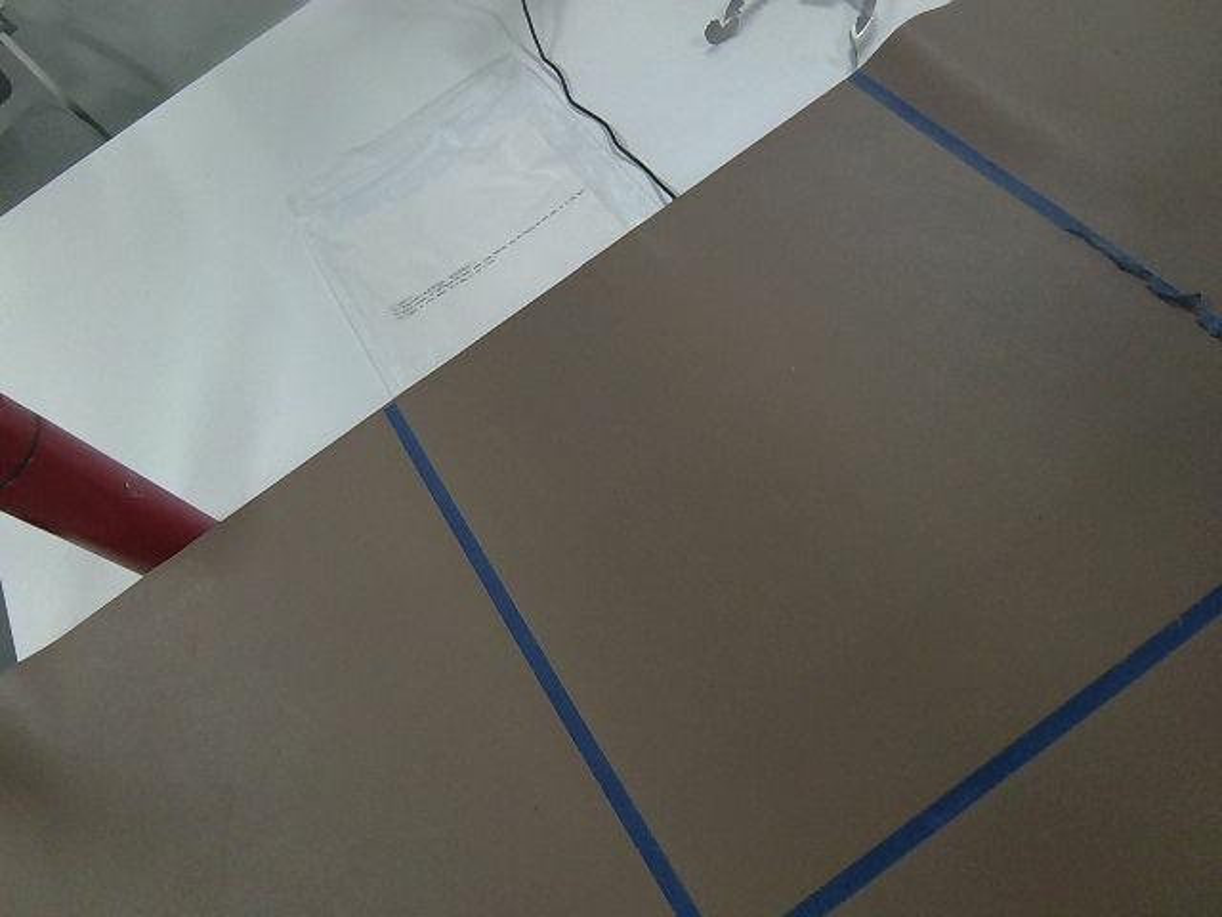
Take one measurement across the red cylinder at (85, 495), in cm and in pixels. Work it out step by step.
Actual size ≈ 6.1 cm
Edge pixels: (61, 537), (109, 457)
Apparent size = √((109 − 61)² + (537 − 457)²) = 93 px
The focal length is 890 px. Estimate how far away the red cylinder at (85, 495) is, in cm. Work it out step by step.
Distance from the camera = focal length × actual size / apparent size = 890 × 6.1 / 93 = 58.4 cm
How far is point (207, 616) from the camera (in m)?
0.568
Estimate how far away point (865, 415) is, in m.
0.507
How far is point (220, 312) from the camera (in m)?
0.866
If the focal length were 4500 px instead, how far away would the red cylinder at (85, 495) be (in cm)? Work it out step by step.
Distance from the camera = focal length × actual size / apparent size = 4500 × 6.1 / 93 = 295.2 cm
